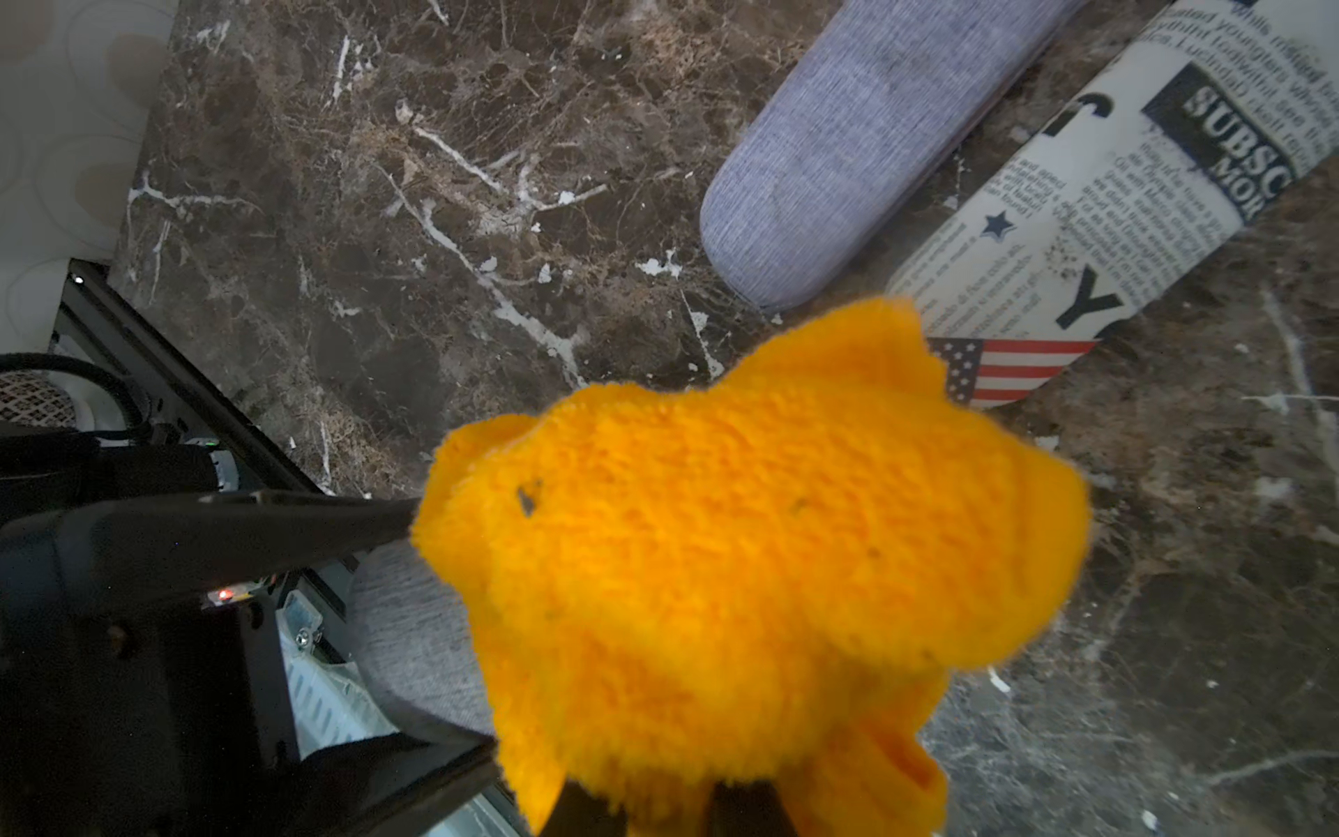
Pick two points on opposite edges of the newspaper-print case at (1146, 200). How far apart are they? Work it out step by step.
True size ≈ 5.9 cm
Edge pixels: (1067, 104), (1199, 263)
Apparent size = sqrt((1199 - 1067)^2 + (263 - 104)^2) = 207 px
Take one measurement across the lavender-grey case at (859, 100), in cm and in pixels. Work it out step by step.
True size ≈ 6.1 cm
Edge pixels: (806, 52), (935, 168)
Apparent size = sqrt((935 - 806)^2 + (168 - 52)^2) = 173 px
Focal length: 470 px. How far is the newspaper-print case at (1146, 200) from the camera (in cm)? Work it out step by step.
Depth = focal length * true size / apparent size = 470 * 5.9 / 207 = 13.4 cm
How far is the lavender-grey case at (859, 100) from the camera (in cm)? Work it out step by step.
Depth = focal length * true size / apparent size = 470 * 6.1 / 173 = 16.6 cm
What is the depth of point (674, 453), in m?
0.06
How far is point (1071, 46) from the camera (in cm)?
17.4
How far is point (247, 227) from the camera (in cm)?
35.4
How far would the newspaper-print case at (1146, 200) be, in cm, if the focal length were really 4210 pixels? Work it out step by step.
Depth = focal length * true size / apparent size = 4210 * 5.9 / 207 = 120.0 cm
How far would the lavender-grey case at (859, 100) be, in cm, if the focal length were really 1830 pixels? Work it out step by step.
Depth = focal length * true size / apparent size = 1830 * 6.1 / 173 = 64.5 cm
